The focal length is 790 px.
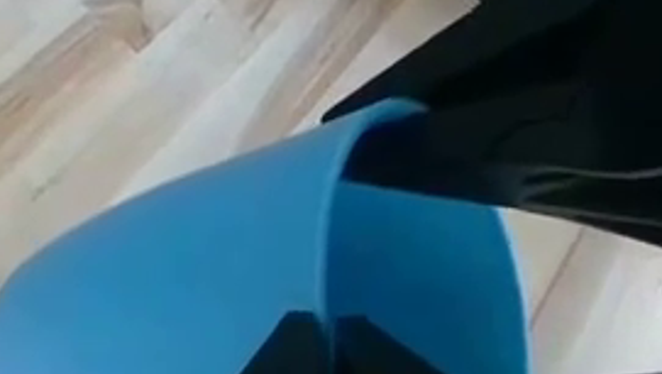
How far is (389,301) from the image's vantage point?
0.176 metres

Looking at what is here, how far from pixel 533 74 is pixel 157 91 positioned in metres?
0.305

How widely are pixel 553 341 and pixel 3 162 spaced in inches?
13.08

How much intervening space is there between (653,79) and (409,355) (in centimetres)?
5.8

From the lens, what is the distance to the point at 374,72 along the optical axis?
1.616ft

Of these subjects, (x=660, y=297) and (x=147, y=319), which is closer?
(x=147, y=319)

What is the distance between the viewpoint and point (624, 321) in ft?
1.718

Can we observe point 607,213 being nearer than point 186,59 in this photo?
Yes

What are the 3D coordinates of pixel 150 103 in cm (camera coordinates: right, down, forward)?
(-9.6, -4.4, 41.6)

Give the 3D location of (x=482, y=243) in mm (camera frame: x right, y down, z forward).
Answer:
(32, 12, 171)

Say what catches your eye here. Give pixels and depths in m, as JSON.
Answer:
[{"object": "cup wall", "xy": [311, 275], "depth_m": 0.111}]

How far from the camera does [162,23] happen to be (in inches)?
17.10

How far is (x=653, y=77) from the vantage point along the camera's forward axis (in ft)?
0.393

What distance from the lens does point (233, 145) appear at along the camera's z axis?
432 millimetres

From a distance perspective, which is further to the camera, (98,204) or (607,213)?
(98,204)

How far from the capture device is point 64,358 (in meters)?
0.145

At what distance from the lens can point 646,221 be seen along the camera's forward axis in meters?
0.146

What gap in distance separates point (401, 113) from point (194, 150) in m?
0.286
